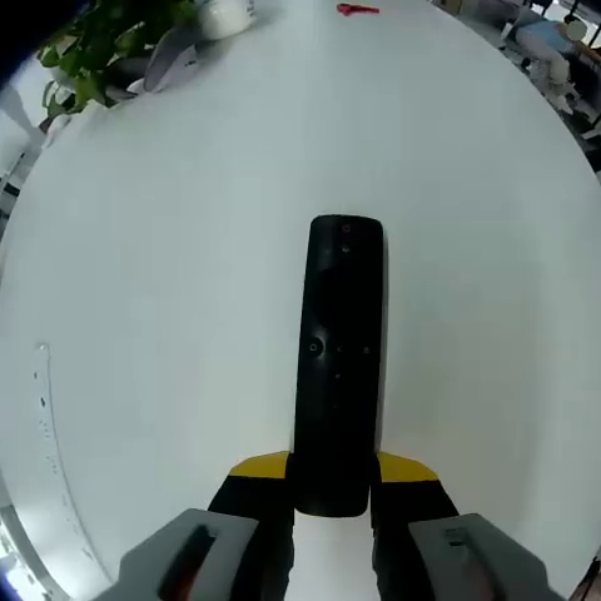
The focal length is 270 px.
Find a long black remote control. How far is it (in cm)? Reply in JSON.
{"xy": [329, 470], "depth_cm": 10.2}
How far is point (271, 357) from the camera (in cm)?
14.1
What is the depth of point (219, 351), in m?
0.14
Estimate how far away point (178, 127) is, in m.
0.17
